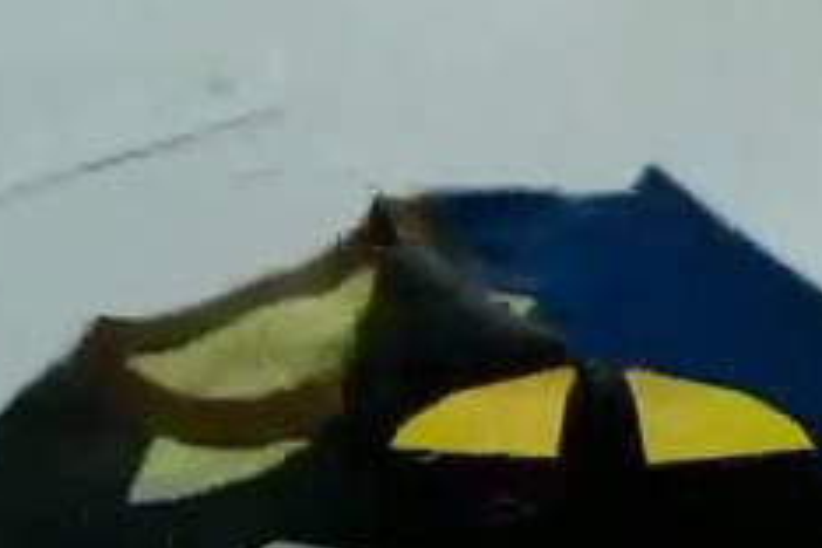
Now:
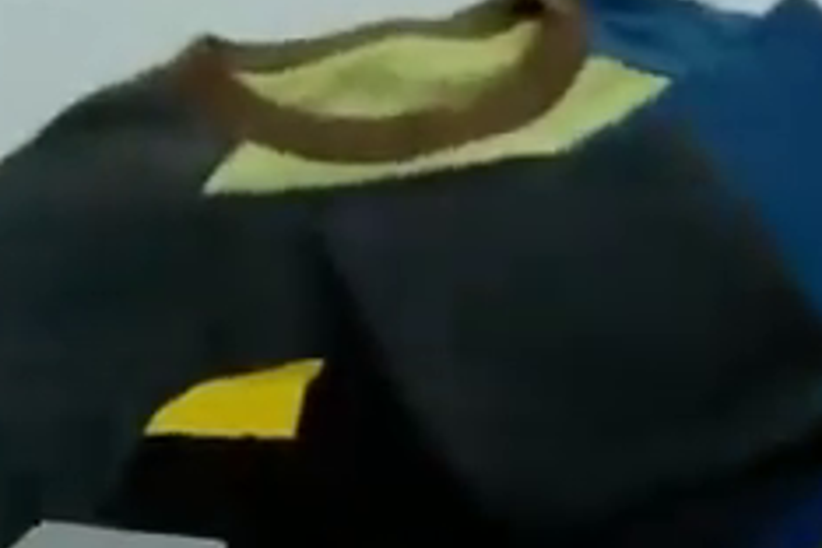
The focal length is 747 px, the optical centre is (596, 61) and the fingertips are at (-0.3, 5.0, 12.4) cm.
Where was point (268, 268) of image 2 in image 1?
out of view
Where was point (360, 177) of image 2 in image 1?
[264, 463]
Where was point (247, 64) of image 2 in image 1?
[142, 345]
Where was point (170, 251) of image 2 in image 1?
out of view
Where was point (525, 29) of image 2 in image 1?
[387, 269]
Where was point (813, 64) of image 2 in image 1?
[676, 253]
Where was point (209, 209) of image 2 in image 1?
[139, 518]
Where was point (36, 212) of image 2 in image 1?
out of view
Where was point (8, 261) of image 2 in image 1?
out of view
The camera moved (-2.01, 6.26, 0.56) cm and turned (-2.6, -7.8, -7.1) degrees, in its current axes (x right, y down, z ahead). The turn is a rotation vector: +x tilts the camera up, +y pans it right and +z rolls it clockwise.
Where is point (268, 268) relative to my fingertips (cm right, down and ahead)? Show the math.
In image 1: out of view, so can't triangulate
Depth: about 15.0 cm
Right of the camera: about -7.3 cm
Down from the camera: about 4.6 cm
From the fingertips = (right, down, depth) - fingertips = (-7.3, 4.6, 15.0) - (-0.3, 5.0, 12.4) = (-7.0, -0.4, 2.6) cm
Between the fingers? no
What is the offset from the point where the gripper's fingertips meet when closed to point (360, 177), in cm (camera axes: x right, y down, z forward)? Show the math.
In image 1: (264, 463)
Lens distortion: too large to triangulate
Depth: about 18.0 cm
Right of the camera: about -6.0 cm
Down from the camera: about 2.9 cm
From the fingertips = (right, down, depth) - fingertips = (-6.0, 2.9, 18.0) - (-0.3, 5.0, 12.4) = (-5.7, -2.1, 5.6) cm
Between the fingers? no
